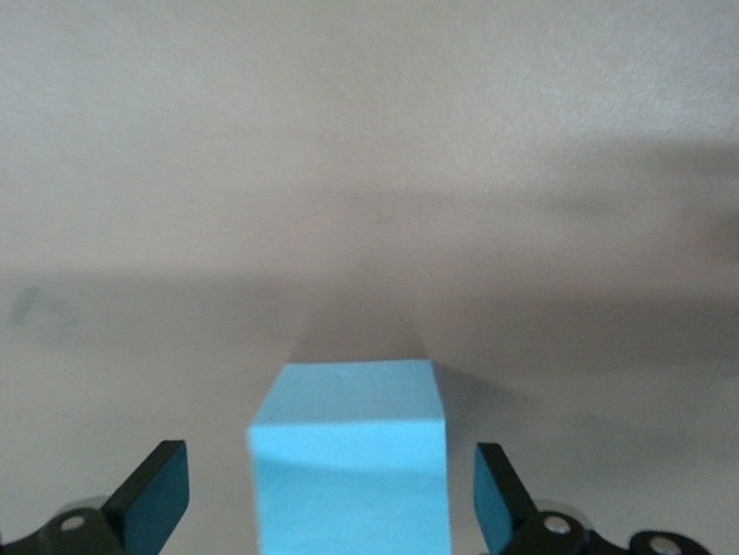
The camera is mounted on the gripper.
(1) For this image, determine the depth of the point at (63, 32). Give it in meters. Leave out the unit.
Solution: 0.190
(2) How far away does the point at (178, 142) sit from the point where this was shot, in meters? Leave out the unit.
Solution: 0.195
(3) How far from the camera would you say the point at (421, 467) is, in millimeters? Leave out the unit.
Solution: 146
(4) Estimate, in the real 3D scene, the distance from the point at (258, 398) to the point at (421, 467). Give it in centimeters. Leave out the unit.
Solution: 9.1
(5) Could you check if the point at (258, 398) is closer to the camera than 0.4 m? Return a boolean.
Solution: True
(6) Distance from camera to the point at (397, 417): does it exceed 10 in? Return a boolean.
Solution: False
